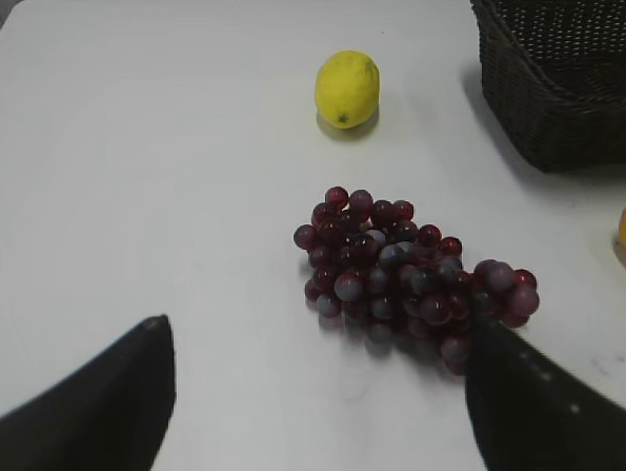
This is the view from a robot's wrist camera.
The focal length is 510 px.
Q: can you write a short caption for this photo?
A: fruit and a dark basket sit on a white table in front of a robot gripper.
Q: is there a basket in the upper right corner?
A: yes, there's a dark woven basket up there, partly cut off by the edge.
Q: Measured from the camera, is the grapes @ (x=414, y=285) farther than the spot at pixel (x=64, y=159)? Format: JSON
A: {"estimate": false}
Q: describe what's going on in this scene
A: a bunch of dark red grapes lies on a white surface, with a yellow lemon behind it and a dark woven basket at the top right. a bit of something orange-yellow peeks in at the right edge. two blurry dark gripper fingers show at the bottom.
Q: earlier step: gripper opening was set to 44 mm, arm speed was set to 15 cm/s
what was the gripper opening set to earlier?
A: it was set to 44 mm.
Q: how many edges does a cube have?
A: 12 edges
